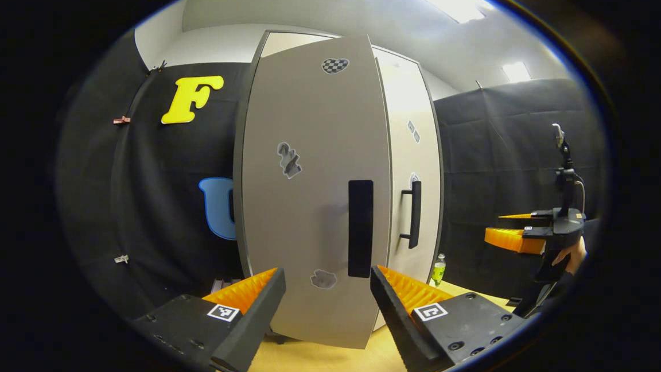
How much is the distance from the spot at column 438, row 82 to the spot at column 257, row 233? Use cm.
268.7 cm
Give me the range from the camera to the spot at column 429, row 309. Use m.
0.063 m
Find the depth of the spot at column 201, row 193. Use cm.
68.6 cm
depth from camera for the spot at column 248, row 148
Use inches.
13.1 in
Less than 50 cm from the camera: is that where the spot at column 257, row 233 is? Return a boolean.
True
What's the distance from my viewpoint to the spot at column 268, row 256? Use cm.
32.3 cm
